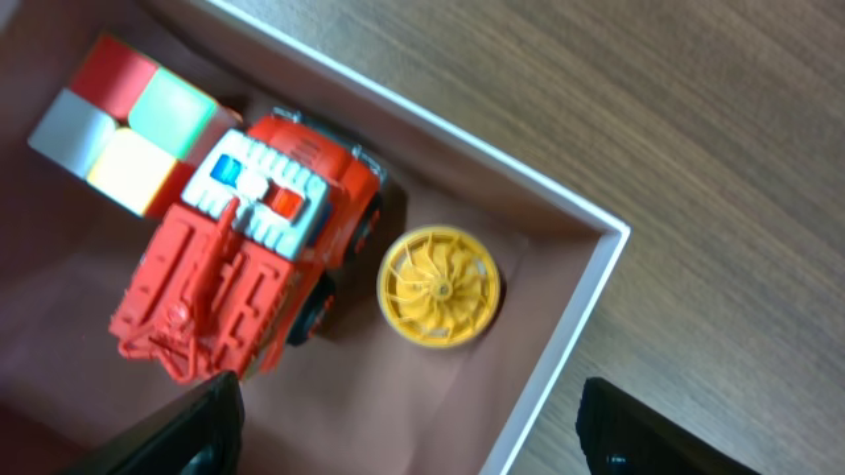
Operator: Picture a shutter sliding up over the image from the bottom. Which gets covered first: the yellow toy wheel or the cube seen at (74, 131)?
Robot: the yellow toy wheel
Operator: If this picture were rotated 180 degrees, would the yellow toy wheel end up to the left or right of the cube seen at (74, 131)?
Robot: left
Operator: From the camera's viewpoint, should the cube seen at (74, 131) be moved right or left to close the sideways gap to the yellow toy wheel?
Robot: right
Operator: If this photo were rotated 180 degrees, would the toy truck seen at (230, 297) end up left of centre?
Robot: no
